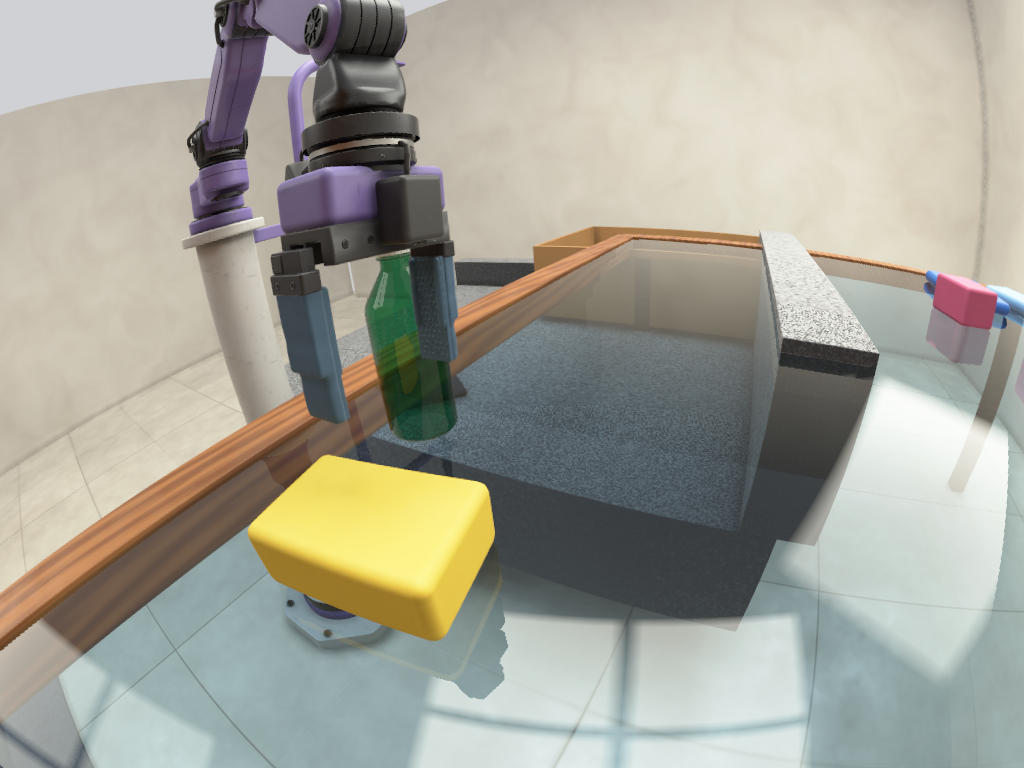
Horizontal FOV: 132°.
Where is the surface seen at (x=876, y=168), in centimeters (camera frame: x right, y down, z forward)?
(217.3, -128.5, 179.9)

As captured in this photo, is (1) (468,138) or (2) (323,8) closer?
(2) (323,8)

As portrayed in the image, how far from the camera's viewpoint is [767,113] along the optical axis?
2.02m

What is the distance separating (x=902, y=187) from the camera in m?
1.75

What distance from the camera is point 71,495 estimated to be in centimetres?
145.8

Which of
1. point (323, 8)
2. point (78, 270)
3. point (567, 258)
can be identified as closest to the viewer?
point (323, 8)

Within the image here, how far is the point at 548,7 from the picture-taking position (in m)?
2.29

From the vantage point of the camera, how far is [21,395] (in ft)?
5.66

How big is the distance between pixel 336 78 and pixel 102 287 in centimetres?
360.3

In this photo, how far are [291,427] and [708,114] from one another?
2.85 meters

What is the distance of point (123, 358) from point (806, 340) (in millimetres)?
3892

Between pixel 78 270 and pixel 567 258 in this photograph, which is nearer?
pixel 567 258

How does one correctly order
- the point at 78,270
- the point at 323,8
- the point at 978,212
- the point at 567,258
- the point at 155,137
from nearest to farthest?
the point at 323,8 → the point at 567,258 → the point at 978,212 → the point at 78,270 → the point at 155,137

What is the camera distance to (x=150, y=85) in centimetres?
207.6

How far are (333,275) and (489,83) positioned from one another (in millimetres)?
2500

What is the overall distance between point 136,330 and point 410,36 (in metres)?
3.22

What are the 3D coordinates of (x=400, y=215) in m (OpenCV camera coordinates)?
(-0.056, -0.085, 0.208)

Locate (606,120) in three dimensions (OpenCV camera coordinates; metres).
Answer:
(0.622, -1.735, 2.532)

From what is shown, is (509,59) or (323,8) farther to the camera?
(509,59)

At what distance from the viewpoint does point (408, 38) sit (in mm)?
2850

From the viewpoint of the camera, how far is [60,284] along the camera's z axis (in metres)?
1.92

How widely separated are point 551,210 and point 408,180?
305.1 cm

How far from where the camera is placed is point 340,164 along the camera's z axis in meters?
0.20
